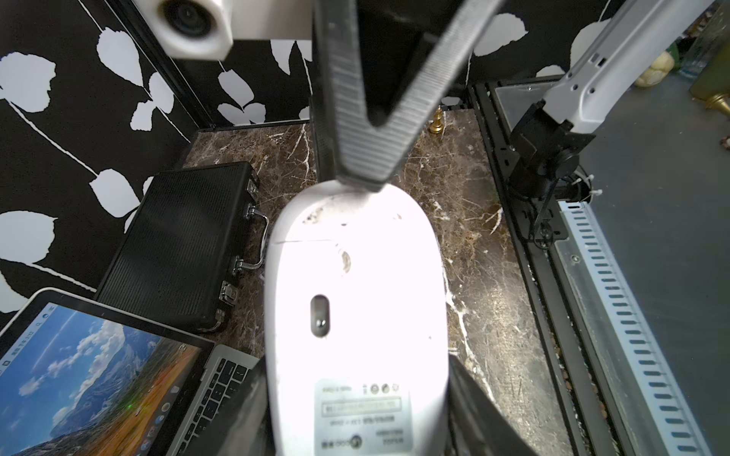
Next: point (408,414) or point (67,225), which is closer to the camera? Tell me briefly.
Point (408,414) is nearer.
How far back from the lens is point (465,152)? Answer in centimeters. Tell me briefly.
53.4 cm, roughly.
Is point (654,277) set back farther from the camera than point (397,439)? (yes/no)
Yes.
